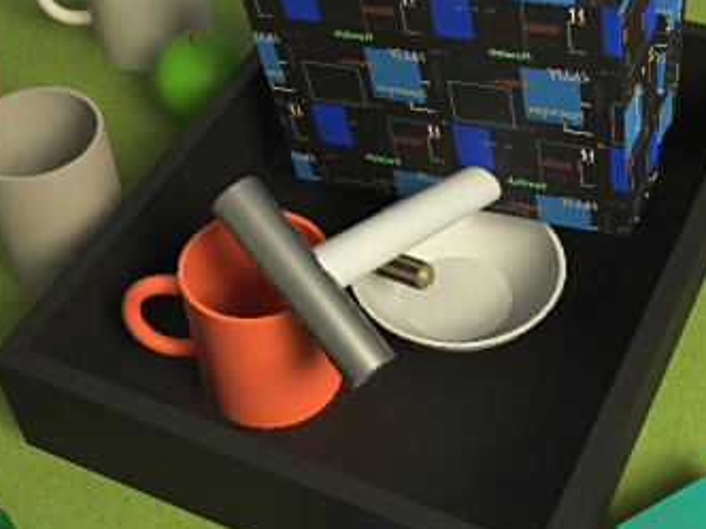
Operator: Please report the distance between the lens and the mug at column 49, row 202.
Robot: around 685 millimeters
Operator: What's the distance from my viewpoint to the surface at column 98, row 440?
Robot: around 627 millimeters
Operator: Please tell me the depth of the bowl at column 473, row 285 as seen from the camera.
Robot: around 726 millimeters
